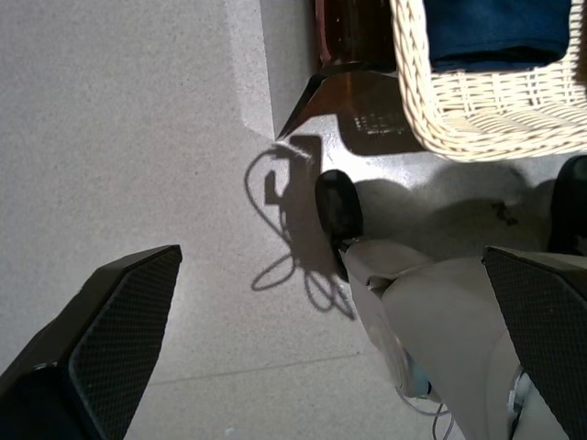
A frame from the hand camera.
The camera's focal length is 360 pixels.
Say the depth of the spot at pixel (315, 330). Roughly is fine. Use a full sentence. Relative to the camera, the spot at pixel (315, 330) sits at a depth of 24 inches.
Estimate, in the real 3D scene, the distance from the spot at pixel (116, 86) to the spot at pixel (294, 266). Roughly is fine. Use a full sentence. Taking depth into account, the spot at pixel (116, 86) and the spot at pixel (294, 266) are 17 inches apart.
Of the spot at pixel (294, 266) and the spot at pixel (370, 27), is the latter farther from the camera? True or false? False
How much distance lies between the spot at pixel (370, 27) and the spot at pixel (315, 330), point to point? Roughly is fine. Use a full sentence. The actual distance between the spot at pixel (370, 27) and the spot at pixel (315, 330) is close to 20 inches.
